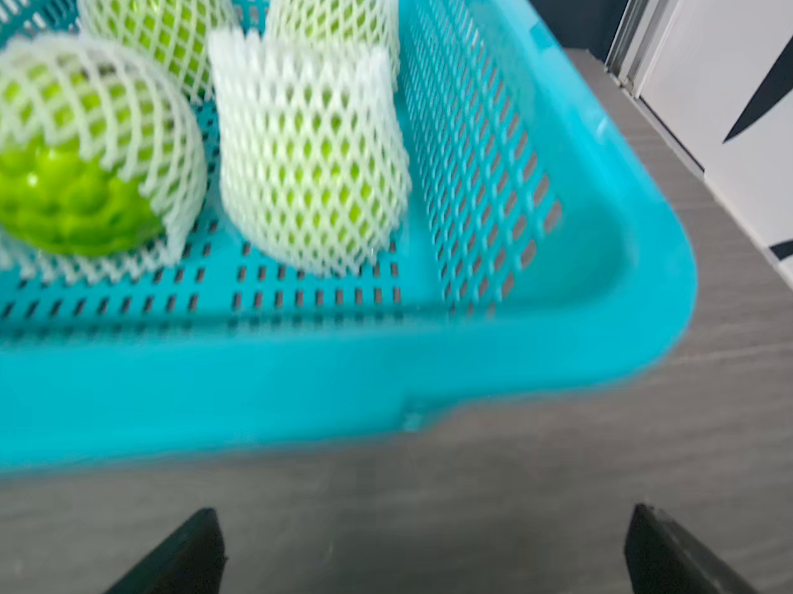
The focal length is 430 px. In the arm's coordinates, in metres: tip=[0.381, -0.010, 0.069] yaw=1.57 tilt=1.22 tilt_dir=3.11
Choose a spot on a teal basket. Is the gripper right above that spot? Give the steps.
Teal basket: at (375, 350)
Going straight down, the gripper lands at: (438, 525)
Error right in the picture ≈ -0.013 m
Error up in the picture ≈ 0.007 m
Picture right, in the arm's axes = (cos(yaw), sin(yaw)) = (cos(1.57), sin(1.57)) = (0.001, 1.000)
Picture up, in the arm's axes = (-sin(yaw), cos(yaw)) = (-1.000, 0.001)
Move = error right × picture right + error up × picture up = -0.013 × (0.001, 1.000) + 0.007 × (-1.000, 0.001) = (-0.007, -0.013) m
New position = tip + move = (0.381, -0.010) + (-0.007, -0.013) = (0.374, -0.023) m
Length of the move = √((-0.007)² + (-0.013)²) = 0.015 m
Lined up (within 0.02 m)? 0.015 < 0.02, so yes
